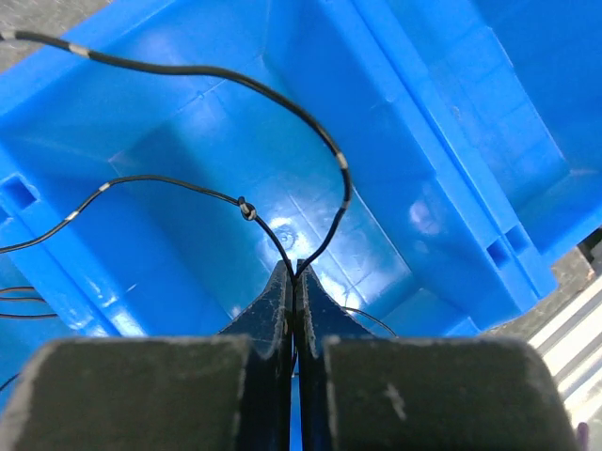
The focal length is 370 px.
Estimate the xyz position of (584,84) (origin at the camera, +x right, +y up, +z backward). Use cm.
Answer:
(18.3, 9.1, -23.4)

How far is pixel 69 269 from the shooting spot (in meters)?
0.136

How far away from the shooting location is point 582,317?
0.302 m

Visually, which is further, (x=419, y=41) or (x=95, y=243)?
(x=419, y=41)

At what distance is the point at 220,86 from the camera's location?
0.242 meters

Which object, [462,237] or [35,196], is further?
[462,237]

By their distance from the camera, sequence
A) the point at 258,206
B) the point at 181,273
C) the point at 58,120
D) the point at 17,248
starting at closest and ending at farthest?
1. the point at 17,248
2. the point at 58,120
3. the point at 181,273
4. the point at 258,206

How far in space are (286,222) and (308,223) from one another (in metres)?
0.016

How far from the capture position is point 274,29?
0.657 ft

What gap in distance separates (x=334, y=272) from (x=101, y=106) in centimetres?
17.4

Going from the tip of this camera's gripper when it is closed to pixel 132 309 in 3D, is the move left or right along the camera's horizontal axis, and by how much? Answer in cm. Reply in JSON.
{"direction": "left", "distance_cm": 6.2}

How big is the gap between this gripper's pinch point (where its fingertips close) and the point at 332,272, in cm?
11.7

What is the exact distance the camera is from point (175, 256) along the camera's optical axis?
0.784ft

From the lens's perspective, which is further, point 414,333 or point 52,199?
point 414,333

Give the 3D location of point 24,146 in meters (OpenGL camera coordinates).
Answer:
(-0.107, 0.031, -0.141)

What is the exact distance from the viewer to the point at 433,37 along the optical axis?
0.866ft

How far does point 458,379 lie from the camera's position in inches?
1.24

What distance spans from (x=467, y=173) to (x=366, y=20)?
76 mm

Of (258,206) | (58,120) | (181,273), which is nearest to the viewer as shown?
(58,120)

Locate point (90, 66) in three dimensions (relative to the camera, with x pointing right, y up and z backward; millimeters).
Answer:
(-79, 60, -137)

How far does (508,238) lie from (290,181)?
0.141 meters

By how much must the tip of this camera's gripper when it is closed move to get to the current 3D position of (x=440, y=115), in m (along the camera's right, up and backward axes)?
(0.061, 0.065, -0.004)

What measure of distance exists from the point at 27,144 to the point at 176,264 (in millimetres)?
107

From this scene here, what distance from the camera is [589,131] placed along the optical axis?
25.2 cm

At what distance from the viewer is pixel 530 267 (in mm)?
165

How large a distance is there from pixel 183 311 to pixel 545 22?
28.0 centimetres

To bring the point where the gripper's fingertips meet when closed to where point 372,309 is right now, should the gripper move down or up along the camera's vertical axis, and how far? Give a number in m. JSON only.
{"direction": "down", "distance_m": 0.043}
